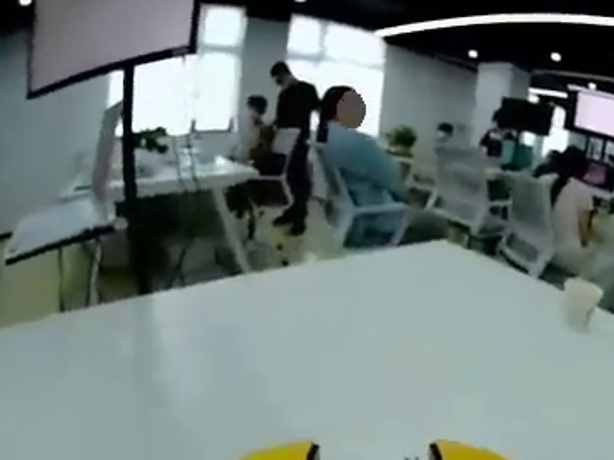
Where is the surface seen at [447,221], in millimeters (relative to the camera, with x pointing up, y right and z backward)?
(62, 821, -2027)

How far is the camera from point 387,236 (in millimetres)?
1833

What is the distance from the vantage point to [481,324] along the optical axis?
0.525 metres

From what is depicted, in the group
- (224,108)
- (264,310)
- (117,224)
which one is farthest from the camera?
(224,108)

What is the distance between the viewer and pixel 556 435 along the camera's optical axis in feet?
0.922

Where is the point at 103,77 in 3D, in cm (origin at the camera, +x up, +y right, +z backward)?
(181.9, -244.7, -350.2)

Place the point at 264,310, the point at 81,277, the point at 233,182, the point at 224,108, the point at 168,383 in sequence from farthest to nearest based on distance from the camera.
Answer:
the point at 224,108, the point at 81,277, the point at 233,182, the point at 264,310, the point at 168,383

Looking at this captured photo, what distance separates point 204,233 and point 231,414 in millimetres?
2355

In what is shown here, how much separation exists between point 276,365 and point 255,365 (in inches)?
1.04

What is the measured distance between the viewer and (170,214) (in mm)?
2674

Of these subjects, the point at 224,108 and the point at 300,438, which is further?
the point at 224,108

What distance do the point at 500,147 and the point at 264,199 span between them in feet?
8.894

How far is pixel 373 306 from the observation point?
582mm

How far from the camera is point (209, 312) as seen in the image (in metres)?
0.557

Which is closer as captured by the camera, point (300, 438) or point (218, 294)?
point (300, 438)

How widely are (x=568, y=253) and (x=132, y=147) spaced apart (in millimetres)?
2017

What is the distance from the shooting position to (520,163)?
10.289ft

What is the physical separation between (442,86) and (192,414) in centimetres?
614.6

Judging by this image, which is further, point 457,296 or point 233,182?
point 233,182

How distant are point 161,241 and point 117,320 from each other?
7.519 ft

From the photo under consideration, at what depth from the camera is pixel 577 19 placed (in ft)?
7.727

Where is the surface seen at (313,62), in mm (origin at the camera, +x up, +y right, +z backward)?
(2384, 9, -4773)

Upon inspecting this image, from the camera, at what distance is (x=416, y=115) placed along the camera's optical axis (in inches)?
212.81
